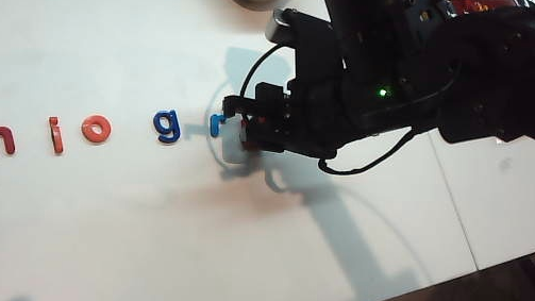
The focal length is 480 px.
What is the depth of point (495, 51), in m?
0.25
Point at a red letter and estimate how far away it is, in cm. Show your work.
Location: (94, 120)
Edges: (96, 115), (96, 143)
Size in the image = 143 - 115 = 28 px
Real size ≈ 2.6 cm
Distance = focal length * real size / size in the image = 480 * 2.6 / 28 = 44.6 cm
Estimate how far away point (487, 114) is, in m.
0.26
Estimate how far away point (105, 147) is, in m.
0.43
